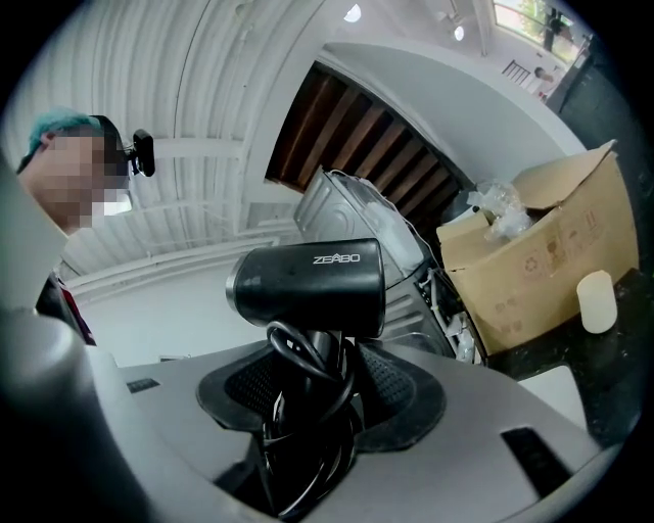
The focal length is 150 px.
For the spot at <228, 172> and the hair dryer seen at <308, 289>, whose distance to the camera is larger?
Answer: spot at <228, 172>
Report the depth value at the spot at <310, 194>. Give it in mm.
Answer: 1029
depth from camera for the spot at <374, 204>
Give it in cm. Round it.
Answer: 88
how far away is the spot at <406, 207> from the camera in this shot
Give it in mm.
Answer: 1999
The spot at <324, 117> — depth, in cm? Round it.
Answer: 119
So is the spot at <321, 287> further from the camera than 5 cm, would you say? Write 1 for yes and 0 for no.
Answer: 1
